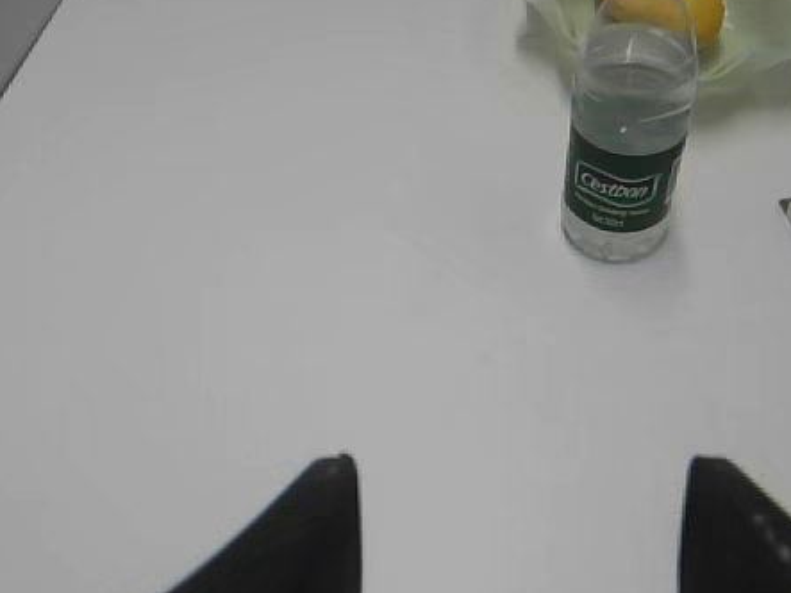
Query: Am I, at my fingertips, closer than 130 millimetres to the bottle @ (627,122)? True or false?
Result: false
